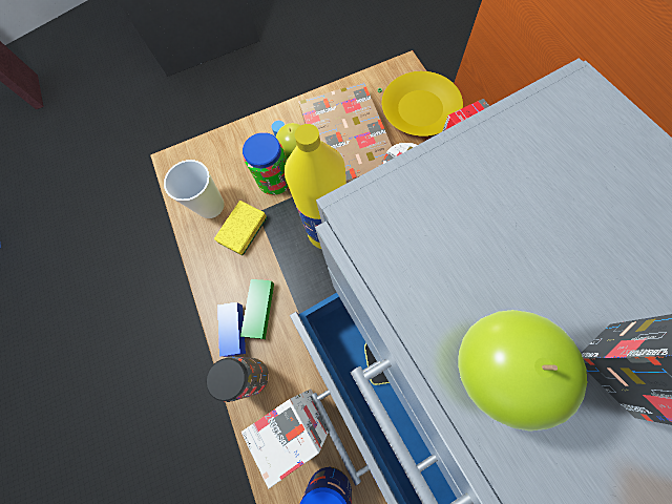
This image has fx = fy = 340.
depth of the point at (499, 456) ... 22.4cm
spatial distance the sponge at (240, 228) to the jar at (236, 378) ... 30.8cm
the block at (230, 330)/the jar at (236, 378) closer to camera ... the jar
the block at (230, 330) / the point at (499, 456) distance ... 50.1cm
